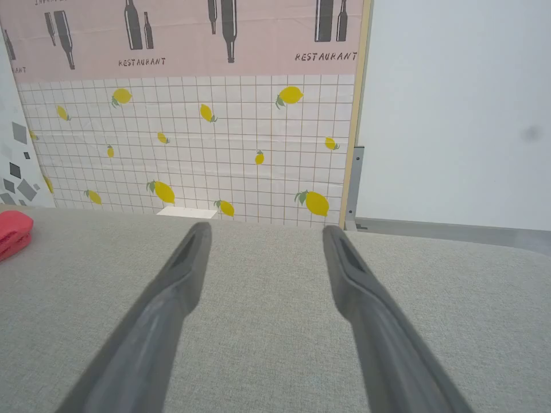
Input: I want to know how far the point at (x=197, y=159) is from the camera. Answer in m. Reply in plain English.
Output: Maybe 0.990 m.
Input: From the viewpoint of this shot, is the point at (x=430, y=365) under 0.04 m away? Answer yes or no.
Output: no
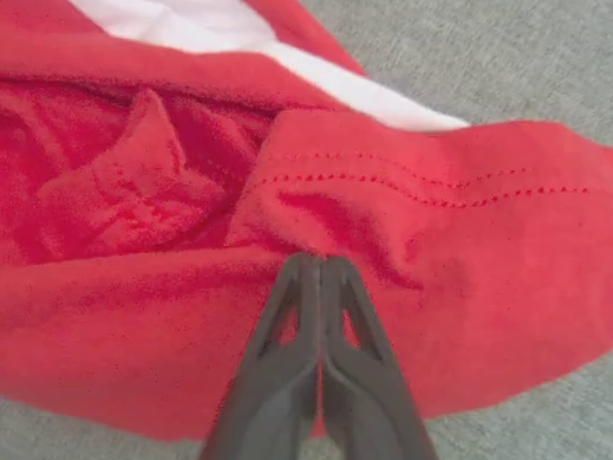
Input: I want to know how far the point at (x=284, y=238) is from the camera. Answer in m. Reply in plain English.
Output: Maybe 0.111 m.
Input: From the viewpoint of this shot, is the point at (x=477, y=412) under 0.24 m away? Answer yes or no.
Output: yes
